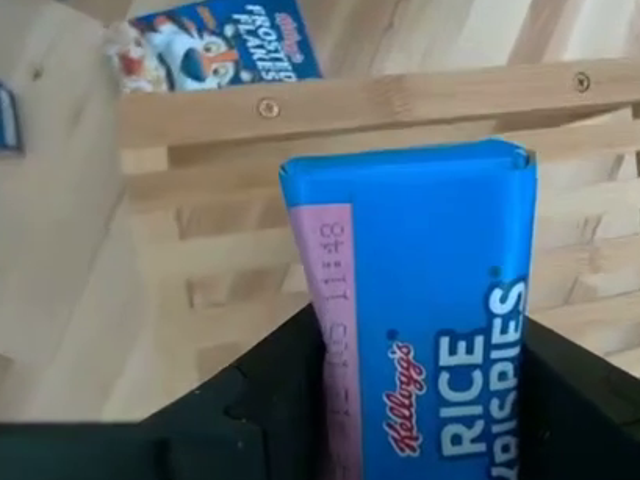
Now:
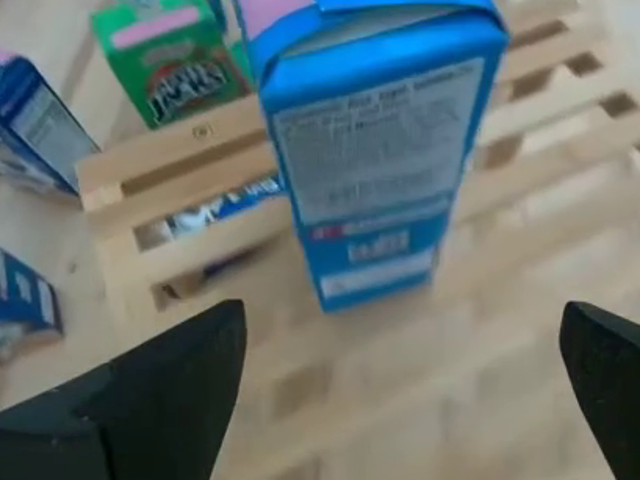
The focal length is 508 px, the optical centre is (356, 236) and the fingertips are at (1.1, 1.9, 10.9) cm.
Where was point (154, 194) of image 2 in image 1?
[203, 173]
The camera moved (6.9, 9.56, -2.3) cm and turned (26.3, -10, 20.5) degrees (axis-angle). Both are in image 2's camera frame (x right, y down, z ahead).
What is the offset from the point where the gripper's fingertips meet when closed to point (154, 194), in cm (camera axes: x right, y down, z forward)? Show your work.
Match in image 1: (203, 173)
Lens distortion: small
With the camera's turn undone = (203, 173) rotated by (-26.3, 10, -20.5) degrees = (318, 452)
Shift in y = 452 − 194 = 258 px
Pixels from centre = 452 − 236 = 216 px
Depth = (focal length × move down − pixels from centre × move ahead) / shift = (508 × 9.56 − 216 × (-2.3)) / 258 = (4856.48 − (-496.8)) / 258 = 5353.28 / 258 = 20.7 cm
Right of the camera = (x − centre x) × depth / focal length = (154 − 356) × 20.7 / 508 = -8.2 cm
Down from the camera = (y − centre y) × depth / focal length = (194 − 236) × 20.7 / 508 = -1.7 cm
From the fingertips = (right, down, depth) − fingertips = (-8.2, -1.7, 20.7) − (1.1, 1.9, 10.9) = (-9.3, -3.6, 9.8) cm
Between the fingers? no
